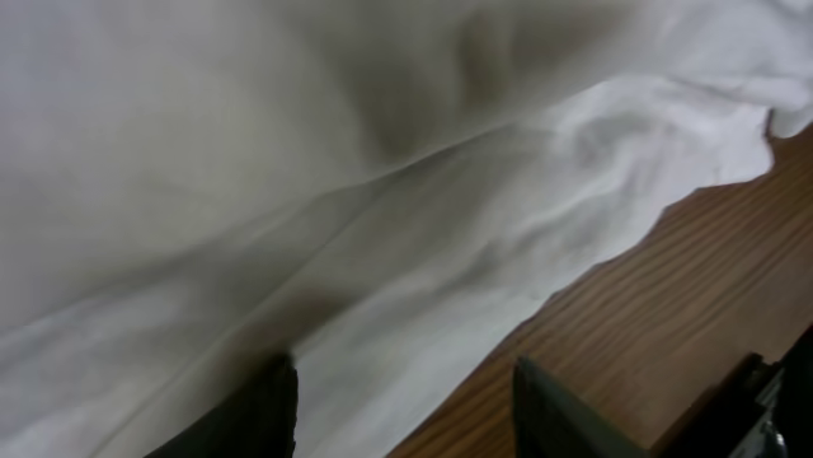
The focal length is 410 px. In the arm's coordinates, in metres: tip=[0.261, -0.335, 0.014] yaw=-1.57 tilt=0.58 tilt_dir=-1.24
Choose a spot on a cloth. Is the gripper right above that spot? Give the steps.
Cloth: pixel (320, 177)
Where the gripper would land: (355, 326)
Gap right in the image ≈ -0.009 m
Gap up in the image ≈ 0.043 m
Image right, in the arm's axes = (cos(yaw), sin(yaw)) = (cos(-1.57), sin(-1.57)) = (0.001, -1.000)
Image up, in the arm's axes = (-sin(yaw), cos(yaw)) = (1.000, 0.001)
Move = gap right × image right + gap up × image up = -0.009 × (0.001, -1.000) + 0.043 × (1.000, 0.001) = (0.043, 0.009) m
Target = tip + move = (0.261, -0.335) + (0.043, 0.009) = (0.304, -0.326) m
Length of the move = √(0.043² + 0.009²) = 0.044 m
Lined up (within 0.02 m)? 0.044 ≥ 0.02, so no
